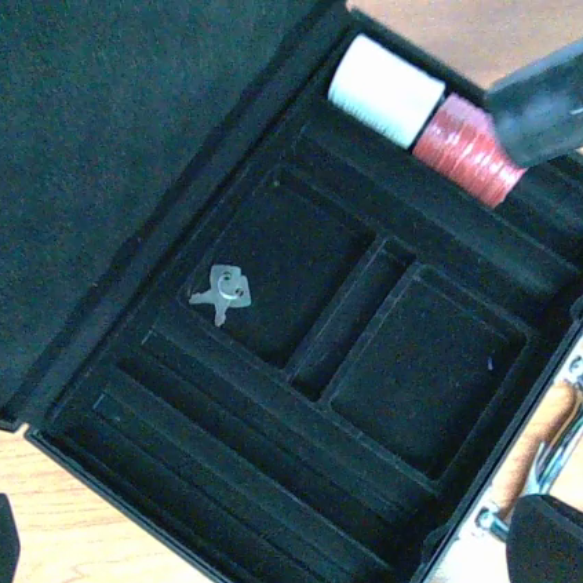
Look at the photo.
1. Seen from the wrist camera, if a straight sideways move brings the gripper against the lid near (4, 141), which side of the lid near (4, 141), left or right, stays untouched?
left
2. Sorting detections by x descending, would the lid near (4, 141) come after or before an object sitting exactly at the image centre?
after
